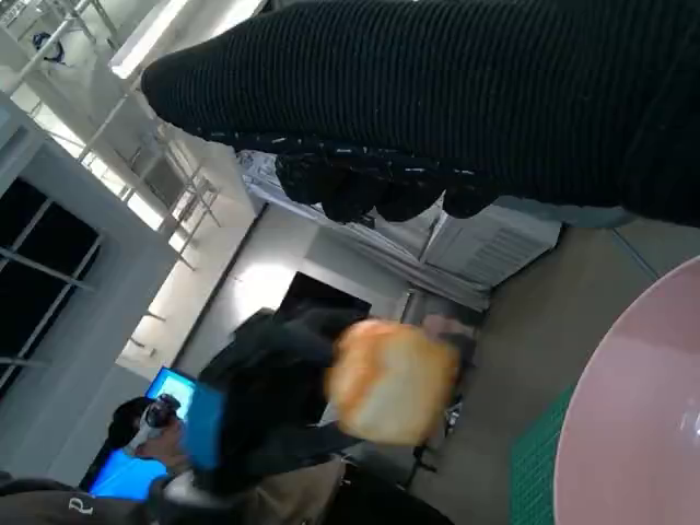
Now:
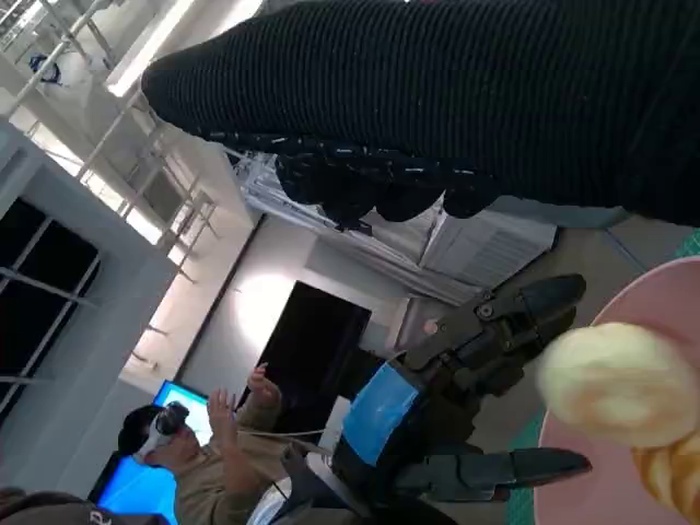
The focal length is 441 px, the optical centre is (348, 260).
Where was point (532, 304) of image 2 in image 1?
moved
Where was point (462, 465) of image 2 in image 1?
moved
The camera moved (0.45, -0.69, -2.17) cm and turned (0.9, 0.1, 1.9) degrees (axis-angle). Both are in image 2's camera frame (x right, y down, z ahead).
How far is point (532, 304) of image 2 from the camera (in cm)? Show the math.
Same point in image 1: it moved, so can't triangulate
Depth by eye ≈ 20.1 cm
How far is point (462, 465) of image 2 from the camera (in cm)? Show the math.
Same point in image 1: it moved, so can't triangulate
Depth by eye ≈ 17.5 cm
